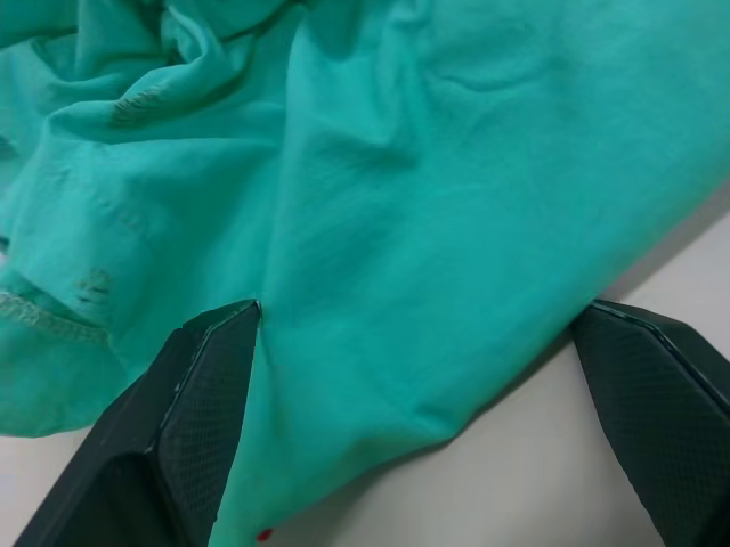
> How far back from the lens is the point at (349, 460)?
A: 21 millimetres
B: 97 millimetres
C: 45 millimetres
B
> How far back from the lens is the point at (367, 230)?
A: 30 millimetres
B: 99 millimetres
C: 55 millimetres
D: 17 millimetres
B
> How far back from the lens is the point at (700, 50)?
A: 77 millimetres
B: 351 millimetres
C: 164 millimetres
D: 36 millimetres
A
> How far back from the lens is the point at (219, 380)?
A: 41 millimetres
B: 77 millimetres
B
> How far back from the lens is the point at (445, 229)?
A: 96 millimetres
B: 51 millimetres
A
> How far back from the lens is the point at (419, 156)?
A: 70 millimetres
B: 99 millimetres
B
